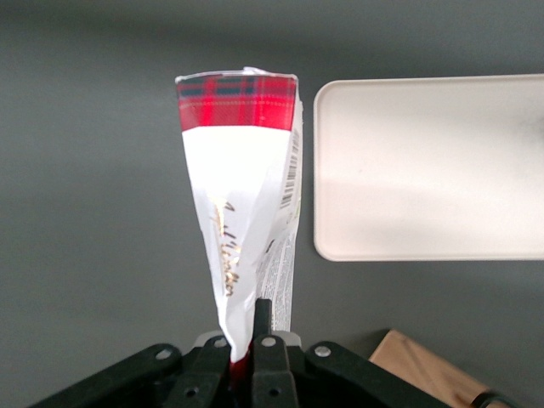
**Is the camera more than 0.3 m away from the tray at <429, 166>? (Y/N)**
Y

**how far away is the surface at <463, 144> from the camera in this shot
Give it in meters.**
0.479 m

**Distance of the surface at <79, 198> from the lens in meters?**
0.520 m

**Locate any box and estimate the distance from the camera (meters).**
<242, 205>, 0.105 m

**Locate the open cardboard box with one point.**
open cardboard box not found

